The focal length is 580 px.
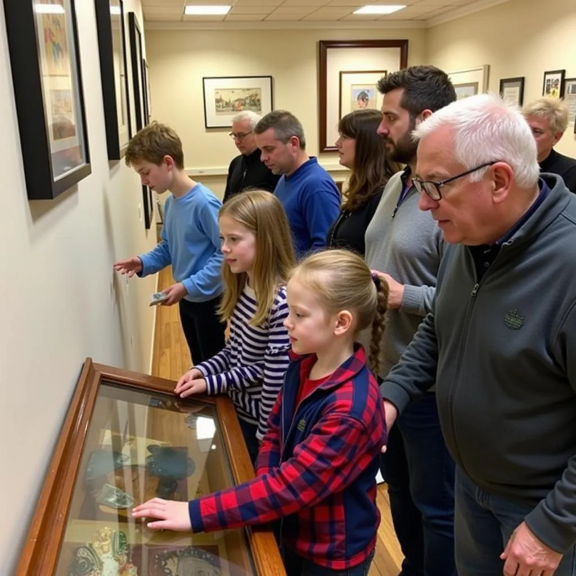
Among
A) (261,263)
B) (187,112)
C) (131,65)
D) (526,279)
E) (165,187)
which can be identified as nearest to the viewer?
(526,279)

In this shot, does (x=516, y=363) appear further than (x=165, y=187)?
No

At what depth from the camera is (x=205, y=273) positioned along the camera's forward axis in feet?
8.09

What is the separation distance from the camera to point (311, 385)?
1.24m

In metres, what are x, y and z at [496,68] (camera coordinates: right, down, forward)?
(2.34, -2.45, 6.43)

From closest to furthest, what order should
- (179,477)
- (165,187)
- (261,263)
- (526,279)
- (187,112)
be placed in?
(526,279) → (179,477) → (261,263) → (165,187) → (187,112)

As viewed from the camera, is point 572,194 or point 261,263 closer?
point 572,194

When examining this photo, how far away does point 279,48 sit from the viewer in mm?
7551

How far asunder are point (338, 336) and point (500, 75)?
6125 millimetres

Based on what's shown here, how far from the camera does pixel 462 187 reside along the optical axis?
107 centimetres

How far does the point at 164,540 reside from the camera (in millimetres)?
1034

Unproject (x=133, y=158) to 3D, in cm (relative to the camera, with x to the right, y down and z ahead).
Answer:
(-65, -54, 240)

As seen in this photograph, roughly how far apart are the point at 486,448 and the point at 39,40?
3.81ft

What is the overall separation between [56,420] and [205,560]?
40 cm

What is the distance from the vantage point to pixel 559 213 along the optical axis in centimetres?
107

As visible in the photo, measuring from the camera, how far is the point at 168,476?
4.21 feet

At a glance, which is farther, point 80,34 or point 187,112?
point 187,112

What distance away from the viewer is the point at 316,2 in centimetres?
628

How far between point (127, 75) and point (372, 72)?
548cm

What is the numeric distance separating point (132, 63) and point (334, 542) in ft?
10.9

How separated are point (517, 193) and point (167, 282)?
18.6 feet

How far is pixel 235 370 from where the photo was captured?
1.59 metres

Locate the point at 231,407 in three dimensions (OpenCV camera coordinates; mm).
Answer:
(-152, 322, 1550)
